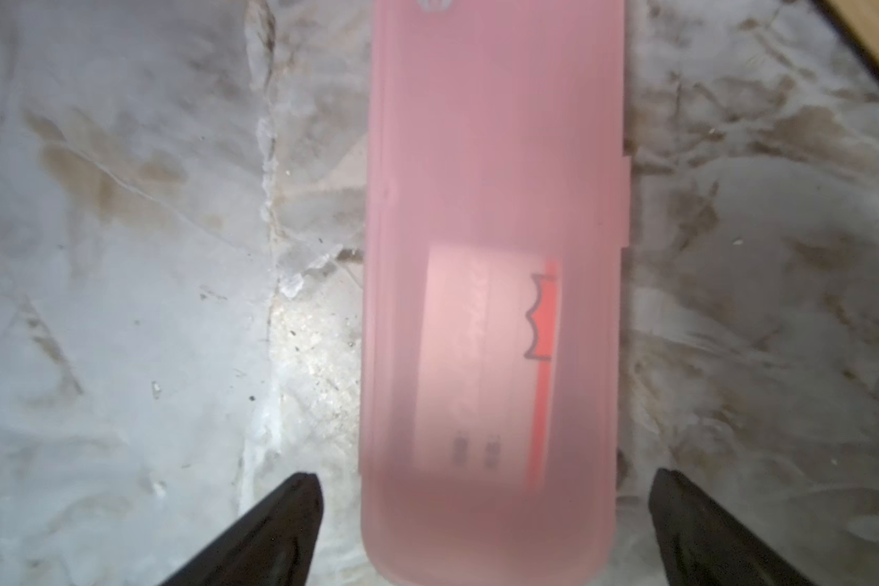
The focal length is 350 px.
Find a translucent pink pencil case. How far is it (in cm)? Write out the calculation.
Location: (497, 198)
Opposite edges: (366, 283), (619, 291)
Apparent span = √((619 - 366)² + (291 - 283)²) = 253 px
Real span ≈ 8.5 cm
Distance from the camera = focal length × real span / apparent span = 350 × 8.5 / 253 = 11.8 cm
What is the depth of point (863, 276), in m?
0.120
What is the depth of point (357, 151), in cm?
12.1
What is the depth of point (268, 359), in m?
0.119
